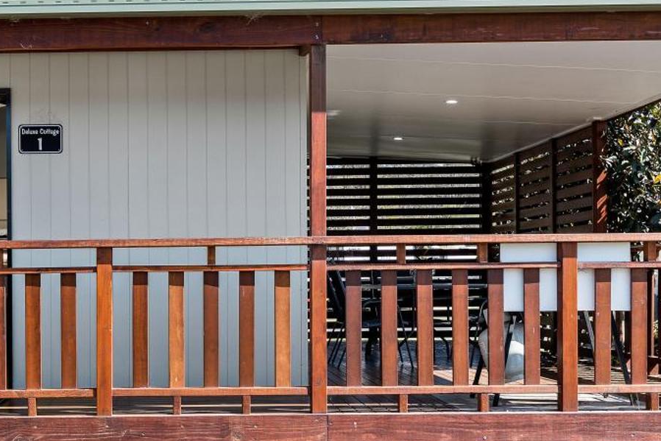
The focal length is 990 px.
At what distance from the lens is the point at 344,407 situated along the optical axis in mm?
5119

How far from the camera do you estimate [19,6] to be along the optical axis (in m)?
4.35

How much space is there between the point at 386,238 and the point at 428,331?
1.58 feet

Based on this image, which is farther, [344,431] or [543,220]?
[543,220]

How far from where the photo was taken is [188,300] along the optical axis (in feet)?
19.0

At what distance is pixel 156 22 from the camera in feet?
15.1

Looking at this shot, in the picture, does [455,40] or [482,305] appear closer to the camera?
[455,40]

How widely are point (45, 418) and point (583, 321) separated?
15.5 ft

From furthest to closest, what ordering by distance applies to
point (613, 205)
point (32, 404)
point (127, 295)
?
point (613, 205)
point (127, 295)
point (32, 404)

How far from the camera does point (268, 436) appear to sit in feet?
14.9

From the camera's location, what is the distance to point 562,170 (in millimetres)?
8426

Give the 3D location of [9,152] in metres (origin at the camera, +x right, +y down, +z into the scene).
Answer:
(-1.89, -0.41, 5.65)

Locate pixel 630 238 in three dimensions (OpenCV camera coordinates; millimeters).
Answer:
(1315, 88, 4663)

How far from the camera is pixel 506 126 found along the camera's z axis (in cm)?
796

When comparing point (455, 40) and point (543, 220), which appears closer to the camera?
point (455, 40)

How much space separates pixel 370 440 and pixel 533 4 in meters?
2.11

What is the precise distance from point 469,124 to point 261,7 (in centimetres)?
348

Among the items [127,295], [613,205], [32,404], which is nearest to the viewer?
[32,404]

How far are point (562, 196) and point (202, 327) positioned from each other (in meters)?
3.97

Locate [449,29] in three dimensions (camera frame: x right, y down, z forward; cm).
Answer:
(53, -88, 480)

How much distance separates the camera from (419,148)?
912cm

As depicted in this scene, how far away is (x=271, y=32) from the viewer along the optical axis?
185 inches

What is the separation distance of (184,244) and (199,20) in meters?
1.06
